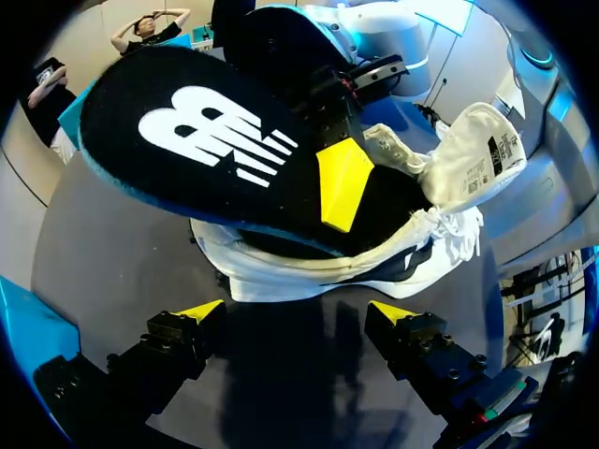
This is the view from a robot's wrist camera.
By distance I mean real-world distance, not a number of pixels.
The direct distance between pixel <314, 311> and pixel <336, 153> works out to 13.6 cm.
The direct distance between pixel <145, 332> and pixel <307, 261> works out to 18.7 cm.
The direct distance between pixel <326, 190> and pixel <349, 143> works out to 2.4 cm.
